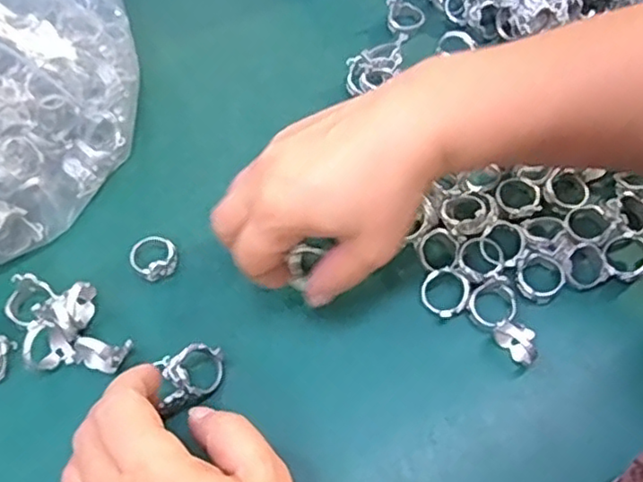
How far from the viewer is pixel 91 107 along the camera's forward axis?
0.39 meters

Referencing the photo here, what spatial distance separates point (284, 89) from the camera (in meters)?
0.43

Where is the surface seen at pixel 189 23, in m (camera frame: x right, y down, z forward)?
(-0.096, -0.159, 0.459)

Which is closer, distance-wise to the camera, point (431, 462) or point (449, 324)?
point (431, 462)

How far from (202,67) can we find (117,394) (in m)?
0.26

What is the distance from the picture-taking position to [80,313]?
341 millimetres

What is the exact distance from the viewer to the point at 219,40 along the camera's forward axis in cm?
45.0

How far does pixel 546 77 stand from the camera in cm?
26.6

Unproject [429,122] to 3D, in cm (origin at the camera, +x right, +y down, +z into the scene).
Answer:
(4.5, -5.0, 26.1)

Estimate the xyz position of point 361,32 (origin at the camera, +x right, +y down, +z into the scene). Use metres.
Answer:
(0.029, -0.151, 0.452)

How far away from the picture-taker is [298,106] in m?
0.42

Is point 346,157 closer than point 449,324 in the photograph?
Yes

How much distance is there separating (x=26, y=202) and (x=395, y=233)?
220 mm

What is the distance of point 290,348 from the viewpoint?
333 millimetres

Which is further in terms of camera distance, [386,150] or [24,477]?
[24,477]

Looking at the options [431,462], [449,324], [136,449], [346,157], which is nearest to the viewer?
[136,449]

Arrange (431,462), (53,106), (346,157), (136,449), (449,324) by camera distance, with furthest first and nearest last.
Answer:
(53,106), (449,324), (431,462), (346,157), (136,449)

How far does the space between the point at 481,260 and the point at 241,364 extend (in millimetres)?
144

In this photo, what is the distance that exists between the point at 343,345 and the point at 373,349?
0.02 meters

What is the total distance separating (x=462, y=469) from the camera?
0.30 metres

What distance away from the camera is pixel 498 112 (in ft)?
0.86

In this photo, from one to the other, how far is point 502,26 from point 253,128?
0.19 m

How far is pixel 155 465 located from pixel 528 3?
1.158 ft
